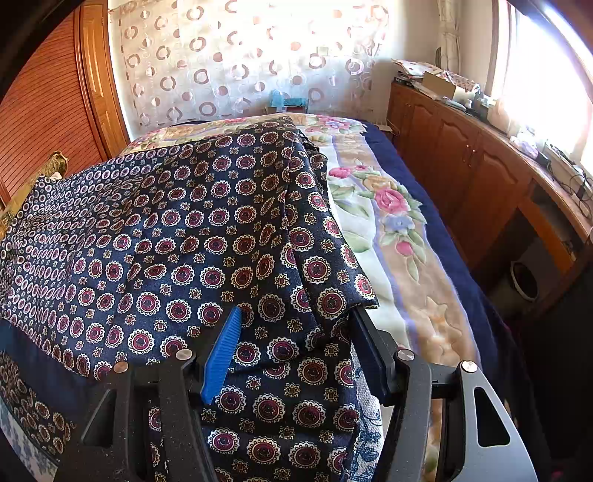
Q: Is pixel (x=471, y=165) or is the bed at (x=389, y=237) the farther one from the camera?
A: Pixel (x=471, y=165).
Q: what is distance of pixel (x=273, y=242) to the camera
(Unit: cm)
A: Approx. 14.6 cm.
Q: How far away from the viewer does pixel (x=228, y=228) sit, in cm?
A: Approx. 17.3 cm.
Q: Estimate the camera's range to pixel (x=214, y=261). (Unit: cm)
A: Approx. 16.0 cm.
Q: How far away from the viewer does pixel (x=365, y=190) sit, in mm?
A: Approx. 685 mm.
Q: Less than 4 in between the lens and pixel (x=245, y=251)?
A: No.
